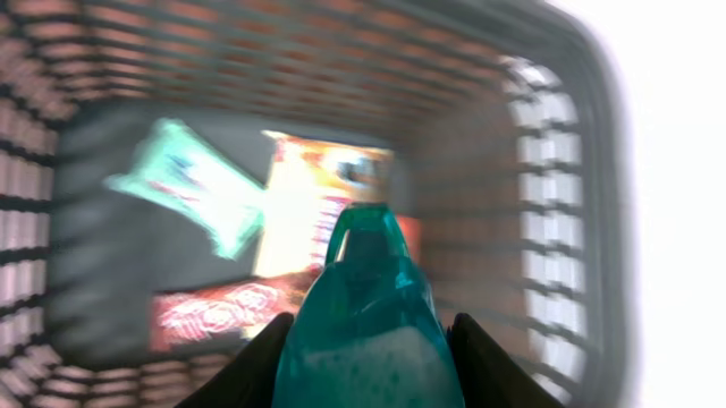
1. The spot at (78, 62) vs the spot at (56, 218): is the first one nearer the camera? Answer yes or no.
yes
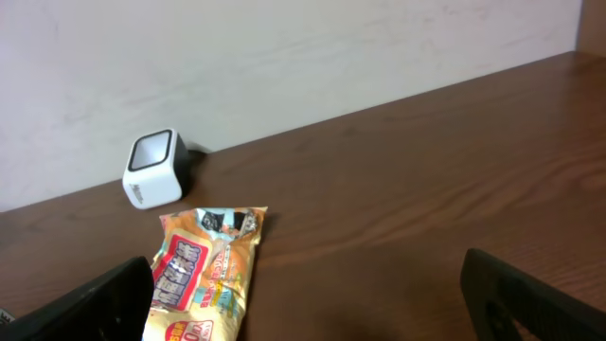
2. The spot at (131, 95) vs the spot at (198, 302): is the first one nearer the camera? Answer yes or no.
no
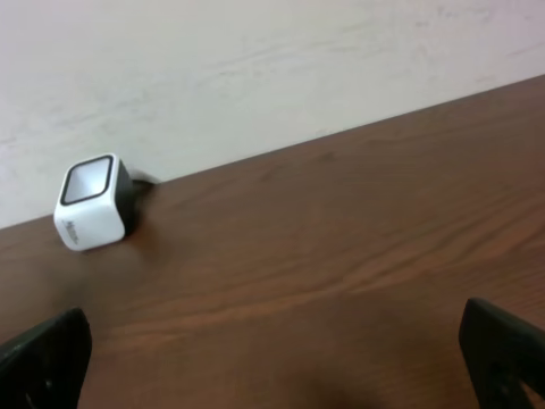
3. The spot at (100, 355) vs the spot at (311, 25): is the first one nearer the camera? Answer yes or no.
yes
